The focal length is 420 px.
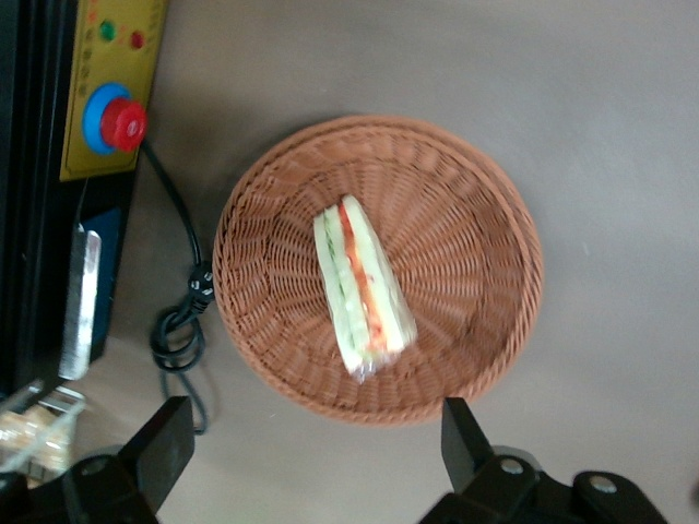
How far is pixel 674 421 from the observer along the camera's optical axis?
43.9cm

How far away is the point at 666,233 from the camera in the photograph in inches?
15.05

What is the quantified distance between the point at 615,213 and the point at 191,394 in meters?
0.490

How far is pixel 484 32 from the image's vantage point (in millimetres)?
351

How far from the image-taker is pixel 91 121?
1.025 feet

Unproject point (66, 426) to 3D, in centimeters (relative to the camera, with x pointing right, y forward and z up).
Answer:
(-34.9, 51.4, -19.4)

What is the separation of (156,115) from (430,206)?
277 millimetres

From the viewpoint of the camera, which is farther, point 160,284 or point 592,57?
point 160,284

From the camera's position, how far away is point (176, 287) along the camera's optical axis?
0.462 meters

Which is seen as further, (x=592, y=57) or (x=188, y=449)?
(x=592, y=57)

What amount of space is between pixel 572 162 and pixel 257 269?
309 millimetres

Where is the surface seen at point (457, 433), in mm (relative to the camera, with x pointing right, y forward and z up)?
(31, 123, -49)

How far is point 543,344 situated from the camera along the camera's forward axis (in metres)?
0.430

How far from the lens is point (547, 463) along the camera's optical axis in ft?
1.558

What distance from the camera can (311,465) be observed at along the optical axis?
52.0 centimetres

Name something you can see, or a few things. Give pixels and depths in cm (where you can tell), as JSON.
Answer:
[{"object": "red button", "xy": [121, 124], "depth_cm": 32.9}, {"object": "coiled black cable", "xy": [180, 317]}, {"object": "sandwich", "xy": [363, 286], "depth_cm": 33.4}, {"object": "round reddish-brown wicker basket", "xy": [252, 218], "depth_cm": 39.1}]

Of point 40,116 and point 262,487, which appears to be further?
point 262,487

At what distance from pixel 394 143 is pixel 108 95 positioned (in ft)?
0.738
